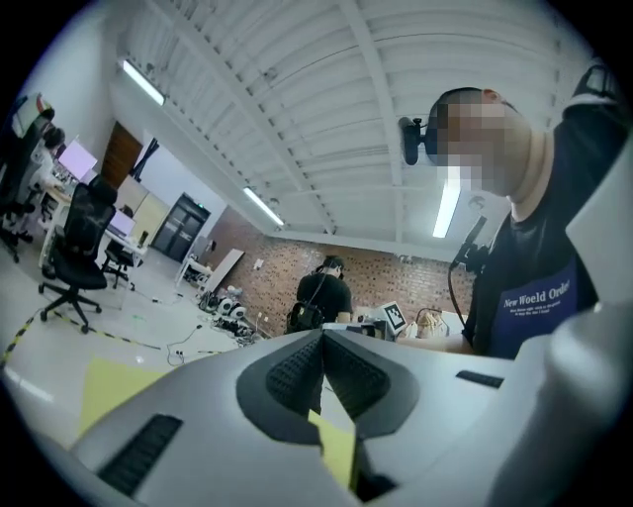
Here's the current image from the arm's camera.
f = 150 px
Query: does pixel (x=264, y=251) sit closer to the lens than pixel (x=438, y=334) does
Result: no
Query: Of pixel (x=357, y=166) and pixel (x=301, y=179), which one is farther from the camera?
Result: pixel (x=301, y=179)
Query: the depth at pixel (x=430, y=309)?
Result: around 1.48 m
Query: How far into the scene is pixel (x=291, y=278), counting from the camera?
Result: around 2.88 m
